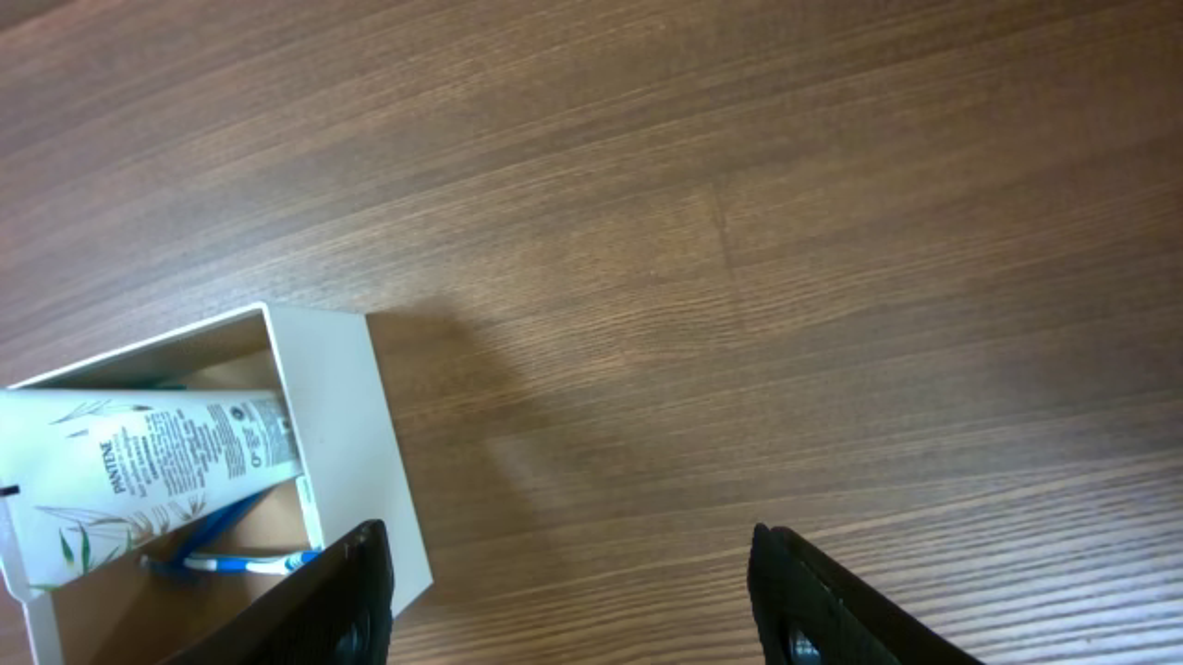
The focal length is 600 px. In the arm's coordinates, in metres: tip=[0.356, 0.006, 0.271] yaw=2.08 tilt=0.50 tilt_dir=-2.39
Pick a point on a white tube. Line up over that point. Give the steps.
White tube: pixel (124, 460)
Where the gripper would land: (646, 411)
Offset right in the picture ≈ -0.204 m
Offset up in the picture ≈ -0.011 m
Picture right, in the arm's axes = (cos(yaw), sin(yaw)) = (cos(2.08), sin(2.08)) = (-0.487, 0.873)
Picture up, in the arm's axes = (-sin(yaw), cos(yaw)) = (-0.873, -0.487)
Move = offset right · picture right + offset up · picture up = -0.204 · (-0.487, 0.873) + (-0.011) · (-0.873, -0.487) = (0.109, -0.173) m
Target = tip + move = (0.356, 0.006) + (0.109, -0.173) = (0.465, -0.167) m
Length of the move = √(0.109² + (-0.173)²) = 0.204 m
Already lined up (within 0.02 m)? 0.204 ≥ 0.02, so no
